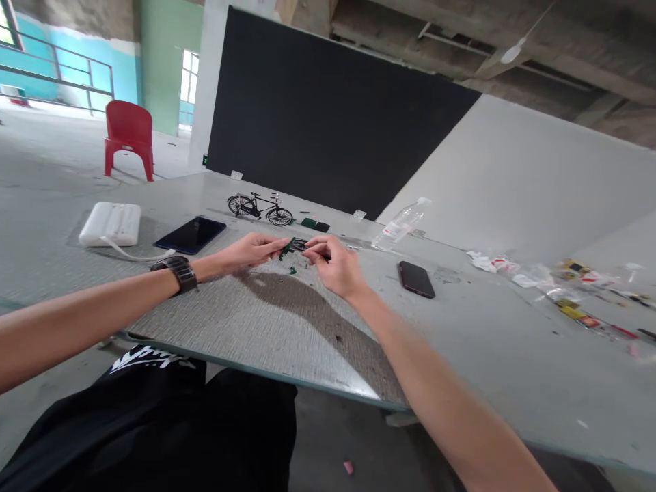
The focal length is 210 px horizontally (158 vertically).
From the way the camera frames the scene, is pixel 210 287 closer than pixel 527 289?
Yes

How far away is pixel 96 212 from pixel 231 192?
0.414 metres

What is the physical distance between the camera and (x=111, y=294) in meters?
0.192

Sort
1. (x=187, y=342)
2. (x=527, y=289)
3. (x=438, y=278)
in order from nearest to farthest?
(x=187, y=342) < (x=438, y=278) < (x=527, y=289)

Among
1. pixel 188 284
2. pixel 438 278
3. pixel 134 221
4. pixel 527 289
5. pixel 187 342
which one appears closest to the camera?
pixel 187 342

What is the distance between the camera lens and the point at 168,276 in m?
0.237

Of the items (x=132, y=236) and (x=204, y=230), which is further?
(x=204, y=230)

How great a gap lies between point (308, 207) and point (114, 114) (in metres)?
2.415

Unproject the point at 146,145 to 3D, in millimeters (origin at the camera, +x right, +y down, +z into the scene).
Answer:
(-1790, -1320, 1823)

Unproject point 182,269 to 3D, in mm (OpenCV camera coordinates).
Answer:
(-191, 40, 253)

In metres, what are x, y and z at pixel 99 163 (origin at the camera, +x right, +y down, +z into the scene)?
(-2.426, -1.167, 1.889)

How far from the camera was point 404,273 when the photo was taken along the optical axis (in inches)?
23.45

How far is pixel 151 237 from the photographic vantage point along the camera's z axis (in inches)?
13.64

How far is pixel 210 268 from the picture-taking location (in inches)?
11.00

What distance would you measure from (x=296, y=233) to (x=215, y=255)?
0.309 metres

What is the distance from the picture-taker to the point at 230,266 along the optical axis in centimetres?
29.7

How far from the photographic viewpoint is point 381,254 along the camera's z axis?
67.6 centimetres

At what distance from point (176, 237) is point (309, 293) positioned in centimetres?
29.0

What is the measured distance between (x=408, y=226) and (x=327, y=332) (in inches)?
18.92

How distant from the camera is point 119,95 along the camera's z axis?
3.190m

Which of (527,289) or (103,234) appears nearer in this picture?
(103,234)

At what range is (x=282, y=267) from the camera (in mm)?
419

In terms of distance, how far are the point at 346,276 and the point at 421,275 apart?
0.367m
